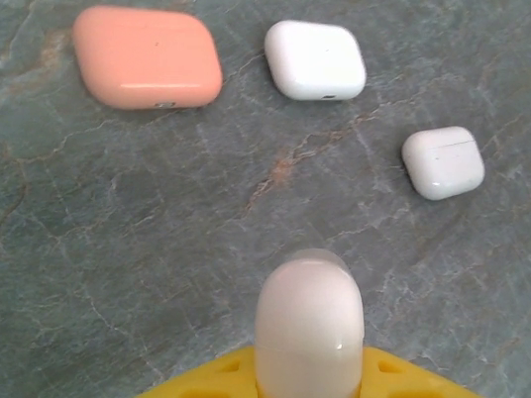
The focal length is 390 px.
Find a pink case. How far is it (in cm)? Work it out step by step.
Location: (143, 57)
Edges: (77, 57), (218, 57)
Apparent size = 218 - 77 = 141 px
Actual size ≈ 5.9 cm
Distance = focal length · actual size / apparent size = 390 · 5.9 / 141 = 16.3 cm
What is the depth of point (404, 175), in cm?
24.7
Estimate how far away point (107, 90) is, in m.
0.158
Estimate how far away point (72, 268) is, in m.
0.148
